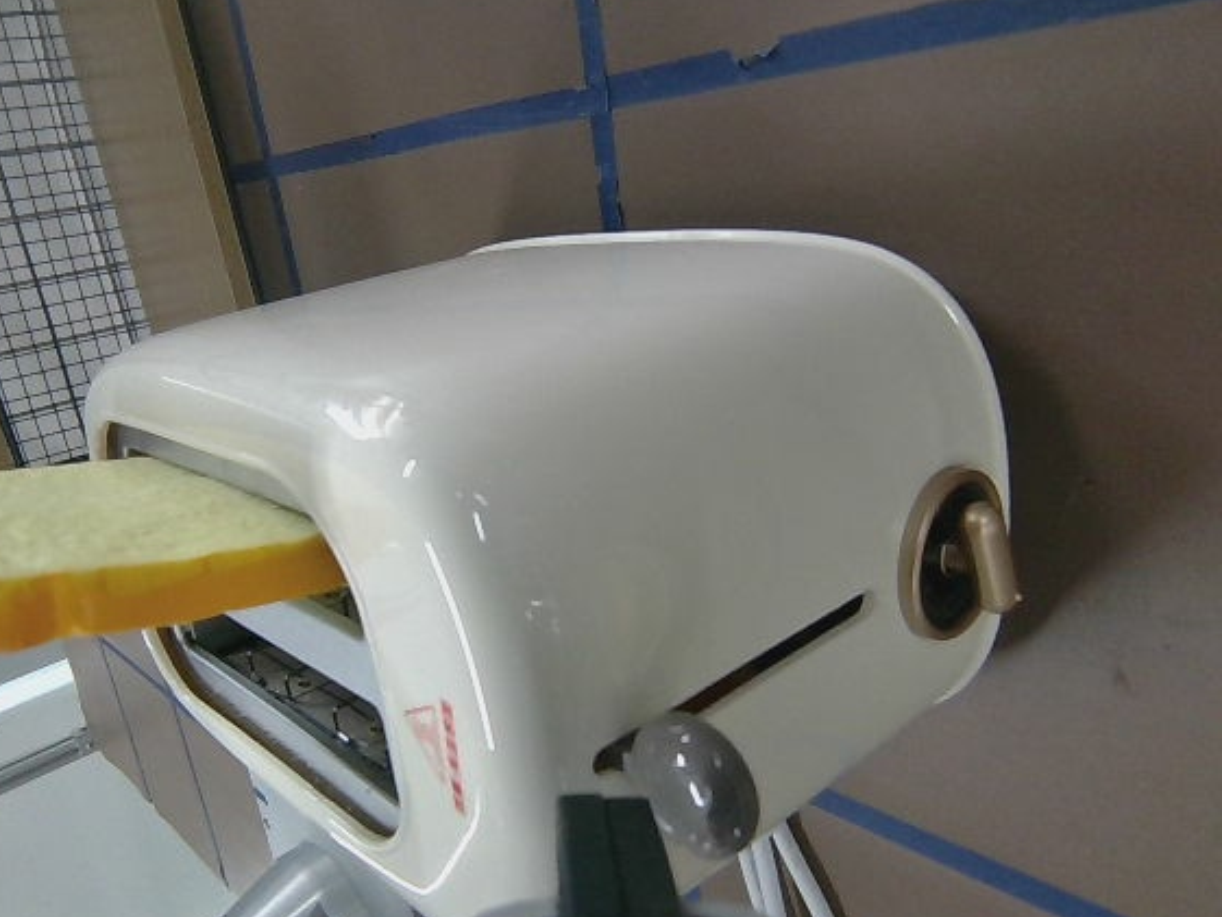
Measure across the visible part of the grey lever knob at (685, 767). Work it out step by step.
Physical size ≈ 2.4 cm
Opposite edges: (655, 718), (736, 850)
Size in pixels = √((736 - 655)² + (850 - 718)²) = 155 px
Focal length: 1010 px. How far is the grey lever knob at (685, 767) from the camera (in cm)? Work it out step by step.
Depth = focal length · physical size / size in pixels = 1010 · 2.4 / 155 = 15.6 cm
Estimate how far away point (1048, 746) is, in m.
0.274
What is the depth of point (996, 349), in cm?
25.0
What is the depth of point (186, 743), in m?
1.054
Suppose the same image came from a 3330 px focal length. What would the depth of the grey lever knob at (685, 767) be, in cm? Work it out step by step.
Depth = focal length · physical size / size in pixels = 3330 · 2.4 / 155 = 51.6 cm
